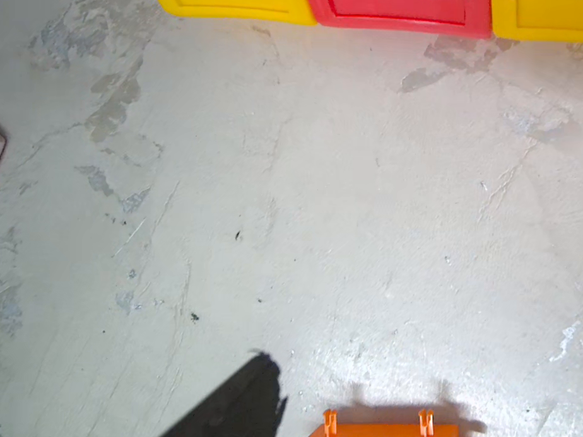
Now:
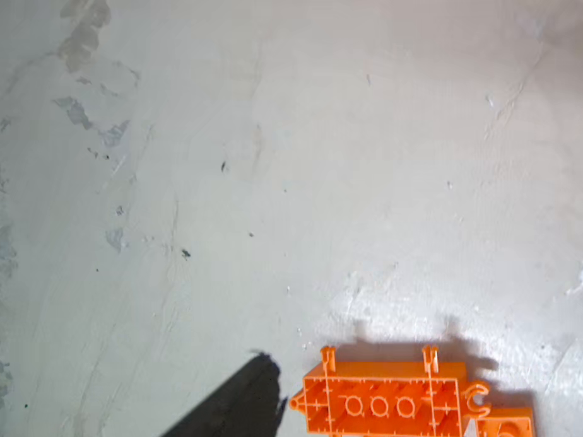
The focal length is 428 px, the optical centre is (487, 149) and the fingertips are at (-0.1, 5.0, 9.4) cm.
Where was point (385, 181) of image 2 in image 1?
[389, 254]
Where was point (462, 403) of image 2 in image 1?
out of view
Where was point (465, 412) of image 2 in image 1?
out of view
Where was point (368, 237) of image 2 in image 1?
[370, 305]
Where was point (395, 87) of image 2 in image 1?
[400, 170]
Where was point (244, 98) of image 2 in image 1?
[261, 174]
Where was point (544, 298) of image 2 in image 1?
[530, 365]
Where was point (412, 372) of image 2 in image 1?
[409, 435]
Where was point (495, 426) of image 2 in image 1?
out of view
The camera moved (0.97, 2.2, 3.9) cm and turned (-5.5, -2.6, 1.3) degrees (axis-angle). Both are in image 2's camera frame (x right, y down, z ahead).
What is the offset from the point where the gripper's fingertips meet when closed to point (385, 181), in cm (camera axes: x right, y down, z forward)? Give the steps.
In image 1: (389, 254)
Lens distortion: small, but non-square pixels can throw off triangulation
Depth by eye ≈ 26.5 cm
Right of the camera = (x − centre x) × depth / focal length = (385 − 487) × 26.5 / 428 = -6.3 cm
Down from the camera = (y − centre y) × depth / focal length = (181 − 149) × 26.5 / 428 = 2.0 cm
From the fingertips = (right, down, depth) − fingertips = (-6.3, 2.0, 26.5) − (-0.1, 5.0, 9.4) = (-6.2, -3.0, 17.1) cm
Is that point where the fingertips would close? no
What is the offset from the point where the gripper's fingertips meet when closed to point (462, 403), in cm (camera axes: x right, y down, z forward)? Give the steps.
In image 1: out of view, so can't triangulate
Depth by eye ≈ 23.4 cm
Right of the camera ≈ -1.4 cm
Down from the camera ≈ 13.1 cm
From the fingertips = (right, down, depth) − fingertips = (-1.4, 13.1, 23.4) − (-0.1, 5.0, 9.4) = (-1.3, 8.1, 14.0) cm
Is that point where the fingertips would close? no
